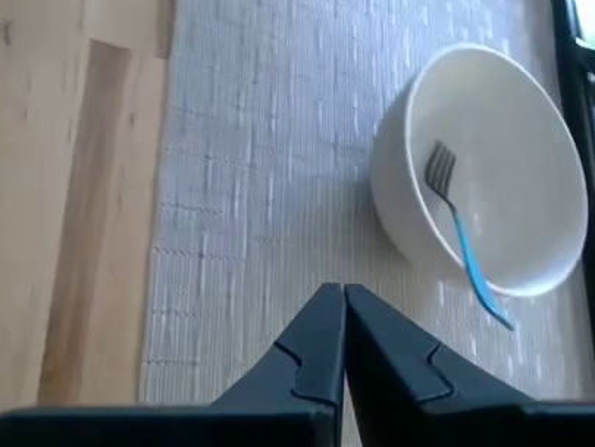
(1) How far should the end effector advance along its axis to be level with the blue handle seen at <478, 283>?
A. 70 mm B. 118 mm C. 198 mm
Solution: B.
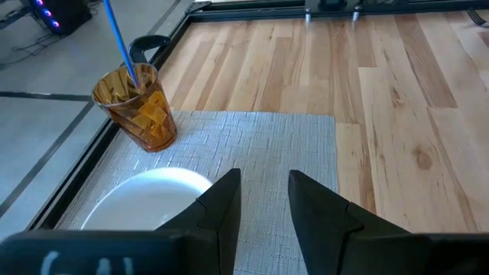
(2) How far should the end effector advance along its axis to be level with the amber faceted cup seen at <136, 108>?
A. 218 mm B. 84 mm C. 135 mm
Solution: A.
